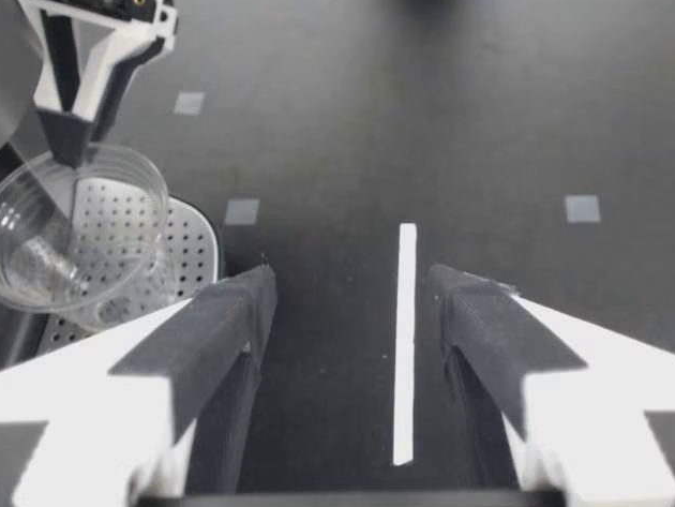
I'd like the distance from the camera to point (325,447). Somewhere near 0.361 m.
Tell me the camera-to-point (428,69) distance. Estimated at 0.480 m.
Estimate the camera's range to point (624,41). 0.471 m from the camera.
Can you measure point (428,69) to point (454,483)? ~0.282 m
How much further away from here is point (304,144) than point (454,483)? It's 0.118 m farther away.
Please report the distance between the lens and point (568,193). Looks like 0.418 m.
